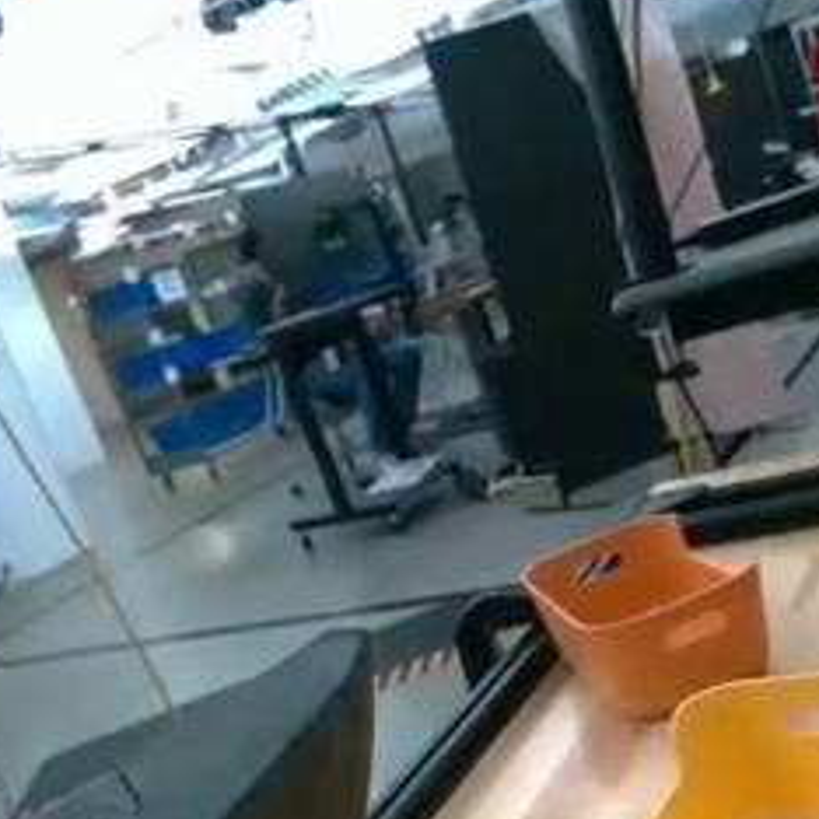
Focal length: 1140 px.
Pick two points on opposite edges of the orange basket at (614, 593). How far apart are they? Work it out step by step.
True size ~ 10.6 cm
Edge pixels: (566, 653), (754, 569)
Size in the image = sqrt((754 - 566)**2 + (653 - 569)**2) = 206 px
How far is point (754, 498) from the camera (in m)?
0.83
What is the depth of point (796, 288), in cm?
110.6
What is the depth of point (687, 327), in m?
1.17
